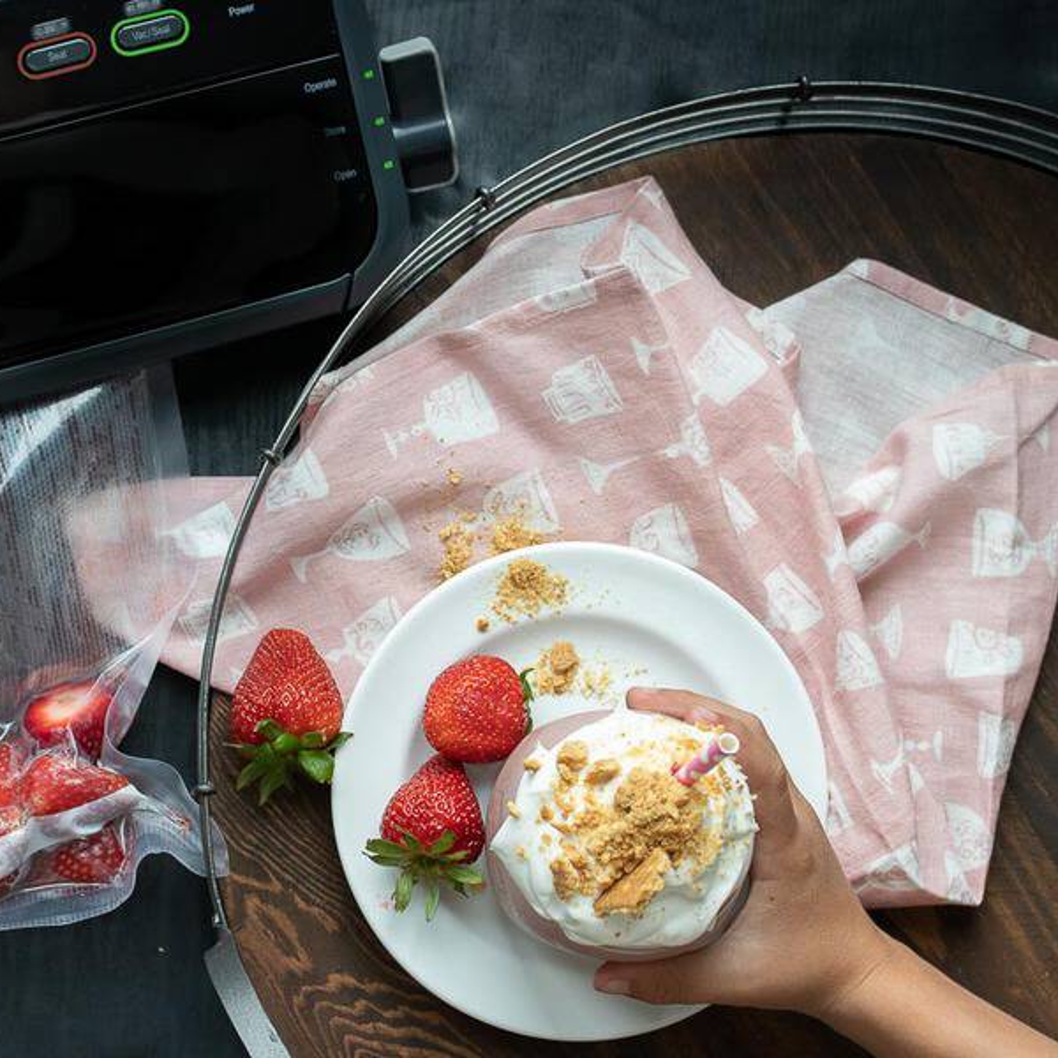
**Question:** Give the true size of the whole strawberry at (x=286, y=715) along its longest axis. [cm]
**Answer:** 6.0cm

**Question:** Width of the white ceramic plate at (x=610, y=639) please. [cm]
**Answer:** 18.2cm

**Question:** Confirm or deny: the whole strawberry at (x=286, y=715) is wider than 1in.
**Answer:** Yes

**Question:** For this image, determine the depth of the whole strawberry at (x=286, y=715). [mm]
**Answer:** 765mm

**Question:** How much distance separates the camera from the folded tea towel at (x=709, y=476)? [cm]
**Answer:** 79.1cm

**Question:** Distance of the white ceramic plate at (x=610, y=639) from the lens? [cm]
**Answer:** 78.6cm

